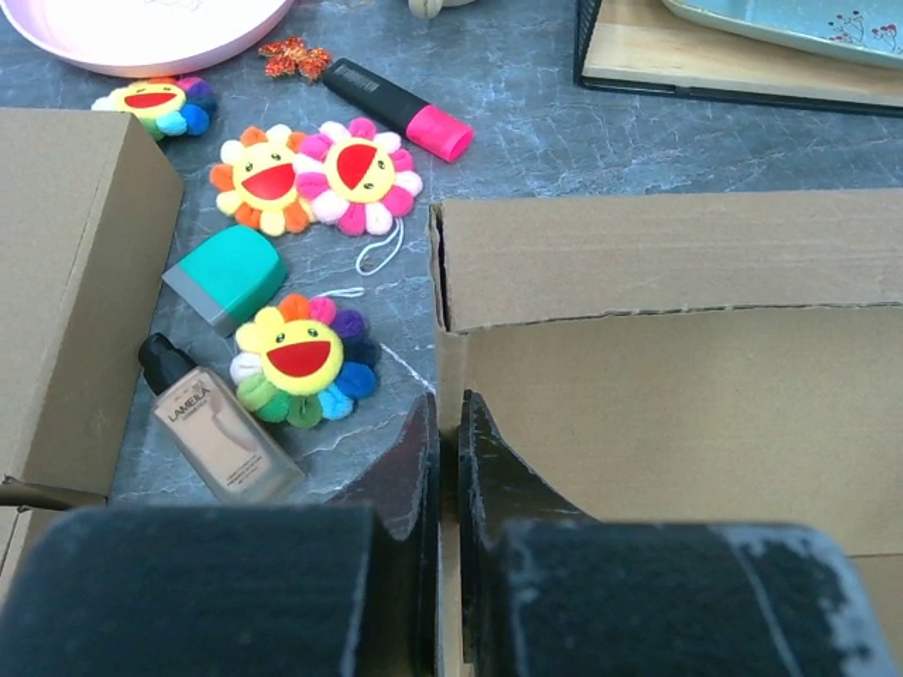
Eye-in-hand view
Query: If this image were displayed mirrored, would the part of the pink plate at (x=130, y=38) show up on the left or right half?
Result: right
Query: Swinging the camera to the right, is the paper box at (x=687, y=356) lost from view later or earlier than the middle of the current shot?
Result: later
